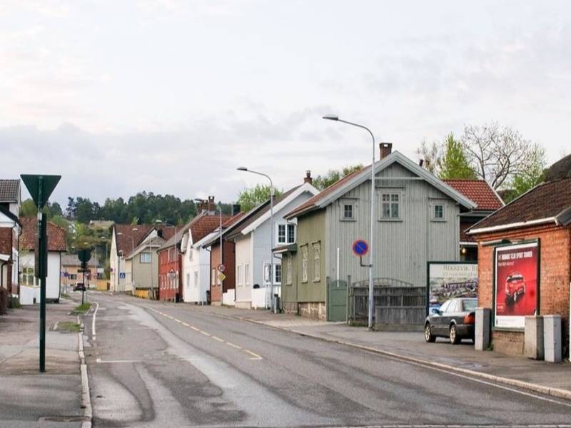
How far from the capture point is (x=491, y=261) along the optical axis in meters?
27.7

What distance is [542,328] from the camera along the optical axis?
2362cm

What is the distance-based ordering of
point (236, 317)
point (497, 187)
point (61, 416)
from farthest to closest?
point (497, 187) > point (236, 317) > point (61, 416)

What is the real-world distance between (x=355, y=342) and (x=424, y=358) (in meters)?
6.34

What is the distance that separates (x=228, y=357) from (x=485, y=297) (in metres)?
7.90

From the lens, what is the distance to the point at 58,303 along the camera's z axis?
70438mm

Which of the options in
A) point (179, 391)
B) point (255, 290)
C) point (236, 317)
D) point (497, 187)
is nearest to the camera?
point (179, 391)

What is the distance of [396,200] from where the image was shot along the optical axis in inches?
1976

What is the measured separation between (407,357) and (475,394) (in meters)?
8.08

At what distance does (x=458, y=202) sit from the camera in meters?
50.5

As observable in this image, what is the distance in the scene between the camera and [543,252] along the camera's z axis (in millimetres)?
24484

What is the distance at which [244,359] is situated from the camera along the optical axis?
2380 cm

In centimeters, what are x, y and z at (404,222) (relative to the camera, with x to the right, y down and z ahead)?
(565, 39, 5025)

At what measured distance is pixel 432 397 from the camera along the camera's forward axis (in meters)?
16.2

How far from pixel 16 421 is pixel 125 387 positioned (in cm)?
477

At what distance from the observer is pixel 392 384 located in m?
18.3

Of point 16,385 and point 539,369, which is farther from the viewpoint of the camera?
point 539,369

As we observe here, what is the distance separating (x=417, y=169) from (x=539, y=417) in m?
36.1

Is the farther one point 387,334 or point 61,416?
point 387,334

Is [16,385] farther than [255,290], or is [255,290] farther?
[255,290]

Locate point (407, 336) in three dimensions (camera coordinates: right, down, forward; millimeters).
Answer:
(3991, 4014, 34656)

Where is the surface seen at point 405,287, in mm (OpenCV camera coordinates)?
(4559, 2773, 40062)

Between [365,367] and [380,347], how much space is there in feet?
22.4
